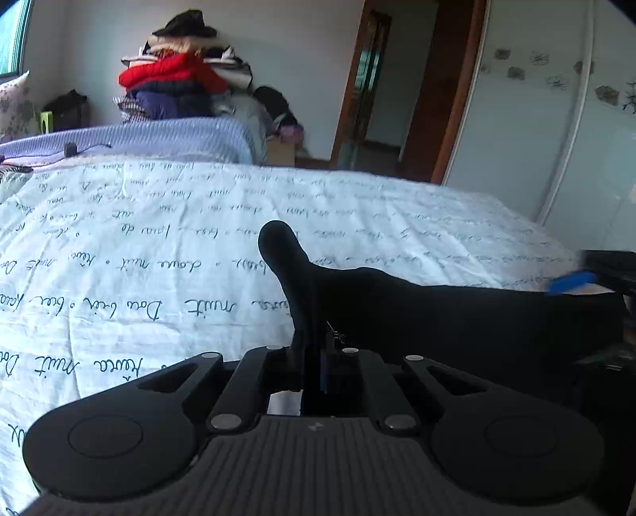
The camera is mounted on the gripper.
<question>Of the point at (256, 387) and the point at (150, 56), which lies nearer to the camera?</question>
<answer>point at (256, 387)</answer>
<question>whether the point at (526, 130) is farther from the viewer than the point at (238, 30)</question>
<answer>No</answer>
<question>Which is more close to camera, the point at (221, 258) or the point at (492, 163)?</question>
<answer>point at (221, 258)</answer>
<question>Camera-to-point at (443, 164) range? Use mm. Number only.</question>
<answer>1530</answer>
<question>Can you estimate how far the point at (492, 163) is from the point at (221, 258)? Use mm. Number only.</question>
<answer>1360</answer>
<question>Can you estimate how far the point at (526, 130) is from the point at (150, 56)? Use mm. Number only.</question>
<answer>2224</answer>
